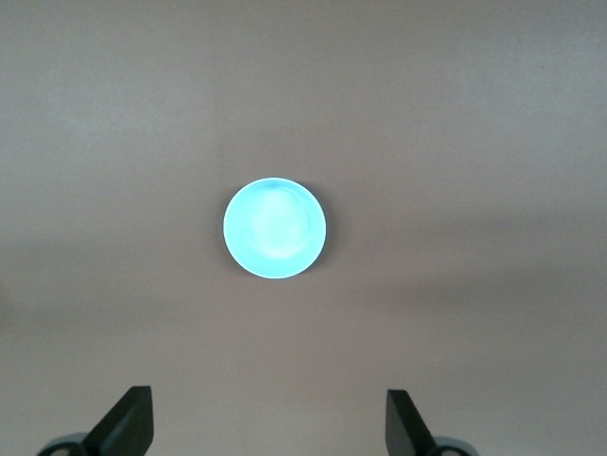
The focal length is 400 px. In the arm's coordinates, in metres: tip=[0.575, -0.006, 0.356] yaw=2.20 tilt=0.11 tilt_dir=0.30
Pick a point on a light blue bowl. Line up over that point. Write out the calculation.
Light blue bowl: at (275, 230)
Spot straight below the gripper: (298, 235)
Error right in the image ≈ -0.028 m
Error up in the image ≈ 0.007 m
Image right, in the arm's axes = (cos(yaw), sin(yaw)) = (cos(2.20), sin(2.20)) = (-0.589, 0.808)
Image up, in the arm's axes = (-sin(yaw), cos(yaw)) = (-0.808, -0.589)
Move = error right · image right + error up · image up = -0.028 · (-0.589, 0.808) + 0.007 · (-0.808, -0.589) = (0.011, -0.027) m
New position = tip + move = (0.575, -0.006) + (0.011, -0.027) = (0.586, -0.033) m
Distance to move = √(0.011² + (-0.027)²) = 0.029 m
Lined up before moving (within 0.02 m)? 0.029 ≥ 0.02, so no
